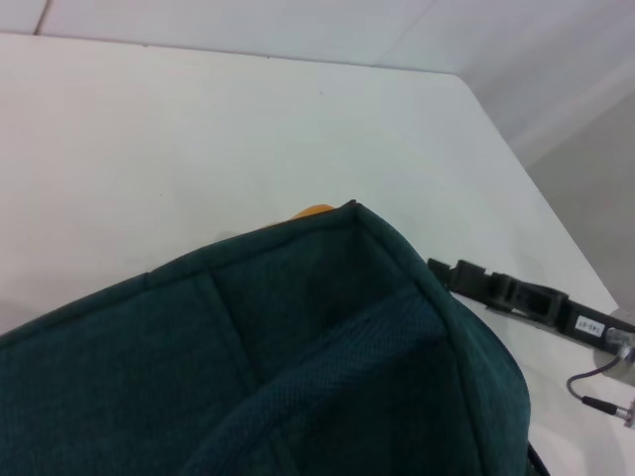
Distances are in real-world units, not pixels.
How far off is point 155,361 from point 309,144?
0.929 ft

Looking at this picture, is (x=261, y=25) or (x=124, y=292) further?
(x=261, y=25)

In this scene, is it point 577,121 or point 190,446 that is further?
point 577,121

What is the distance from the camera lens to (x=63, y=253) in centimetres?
34.2

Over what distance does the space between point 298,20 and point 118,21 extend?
168 mm

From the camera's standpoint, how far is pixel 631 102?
147.6cm

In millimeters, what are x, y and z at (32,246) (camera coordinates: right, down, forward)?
(-152, 3, 332)

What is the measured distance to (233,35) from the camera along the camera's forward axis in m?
0.514

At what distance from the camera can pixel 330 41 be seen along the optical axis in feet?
1.960

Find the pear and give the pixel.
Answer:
(313,210)

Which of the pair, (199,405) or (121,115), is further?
(121,115)

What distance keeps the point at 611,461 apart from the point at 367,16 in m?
0.487

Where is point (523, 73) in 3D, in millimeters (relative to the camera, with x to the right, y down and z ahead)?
(336, -264, 963)

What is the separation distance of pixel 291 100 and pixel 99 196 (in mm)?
240

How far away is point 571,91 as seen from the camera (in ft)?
3.893

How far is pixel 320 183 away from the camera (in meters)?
0.525

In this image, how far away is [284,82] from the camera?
0.570 metres

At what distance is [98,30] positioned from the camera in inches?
17.14
